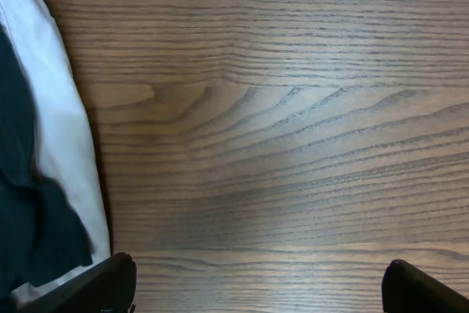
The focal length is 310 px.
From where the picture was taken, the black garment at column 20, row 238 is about 19.0 cm away.
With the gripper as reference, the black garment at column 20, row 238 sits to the left.
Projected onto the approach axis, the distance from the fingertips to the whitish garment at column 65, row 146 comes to 11.0 cm.
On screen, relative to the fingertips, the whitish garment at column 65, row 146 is higher.
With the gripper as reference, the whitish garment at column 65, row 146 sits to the left.
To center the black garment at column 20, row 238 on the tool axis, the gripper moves 14.8 cm to the left and 5.5 cm down.
